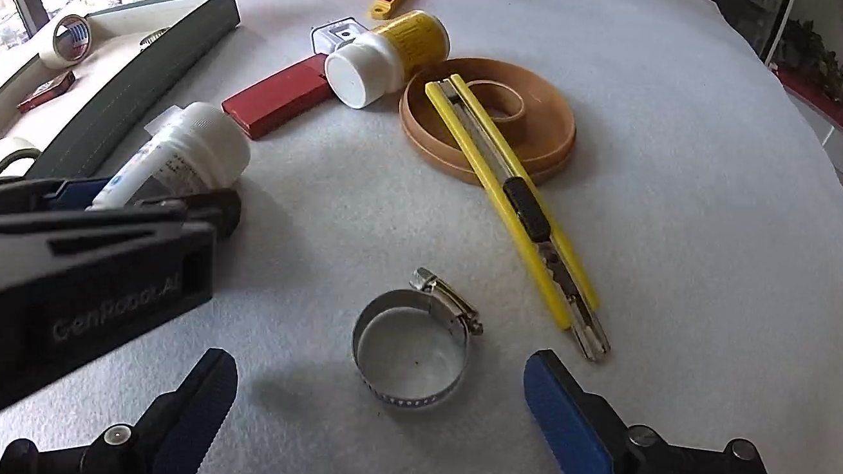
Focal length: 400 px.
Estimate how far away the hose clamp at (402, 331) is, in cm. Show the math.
Physical span ≈ 3.8 cm
Edge pixels: (370, 302), (460, 384)
Apparent span = √((460 − 370)² + (384 − 302)²) = 122 px
Distance = focal length × physical span / apparent span = 400 × 3.8 / 122 = 12.5 cm
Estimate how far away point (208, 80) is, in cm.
22.2
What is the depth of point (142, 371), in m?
0.118
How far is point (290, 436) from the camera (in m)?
0.107
